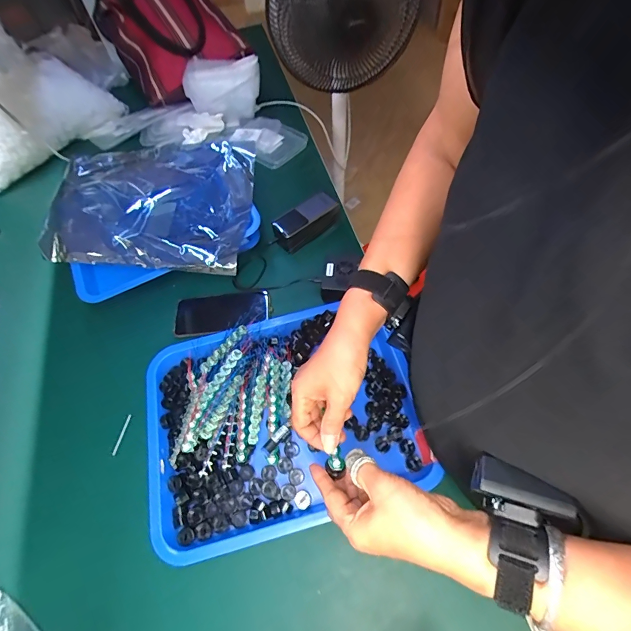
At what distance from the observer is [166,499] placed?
49.4cm

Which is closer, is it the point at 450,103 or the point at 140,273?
the point at 450,103

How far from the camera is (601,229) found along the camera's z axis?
0.162m

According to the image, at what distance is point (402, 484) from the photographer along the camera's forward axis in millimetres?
299

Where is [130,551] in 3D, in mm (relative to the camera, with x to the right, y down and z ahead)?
(-274, 351, 553)

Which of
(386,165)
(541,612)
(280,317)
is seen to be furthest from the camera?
(386,165)

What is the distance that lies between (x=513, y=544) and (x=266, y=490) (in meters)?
0.320

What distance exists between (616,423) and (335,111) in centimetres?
102.5

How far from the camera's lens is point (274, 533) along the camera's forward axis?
0.453 meters

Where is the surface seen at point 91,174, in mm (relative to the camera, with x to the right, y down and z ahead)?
(-382, -242, 636)

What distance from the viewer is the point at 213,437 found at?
51.7 centimetres

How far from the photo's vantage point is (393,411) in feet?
1.771

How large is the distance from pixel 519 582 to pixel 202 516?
1.241ft

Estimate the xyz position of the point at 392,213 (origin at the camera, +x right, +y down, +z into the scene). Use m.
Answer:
(0.080, -0.105, 0.385)

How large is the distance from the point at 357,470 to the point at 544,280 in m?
0.225

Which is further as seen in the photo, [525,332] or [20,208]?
[20,208]

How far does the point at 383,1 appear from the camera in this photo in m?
0.718

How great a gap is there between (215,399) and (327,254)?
1.043 feet

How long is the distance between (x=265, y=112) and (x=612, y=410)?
37.81 inches

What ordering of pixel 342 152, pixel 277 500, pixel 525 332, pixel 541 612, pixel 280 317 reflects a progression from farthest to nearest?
pixel 342 152
pixel 280 317
pixel 277 500
pixel 541 612
pixel 525 332

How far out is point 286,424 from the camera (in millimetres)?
521

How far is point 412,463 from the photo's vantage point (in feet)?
1.662

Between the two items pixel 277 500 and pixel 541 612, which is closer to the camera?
pixel 541 612
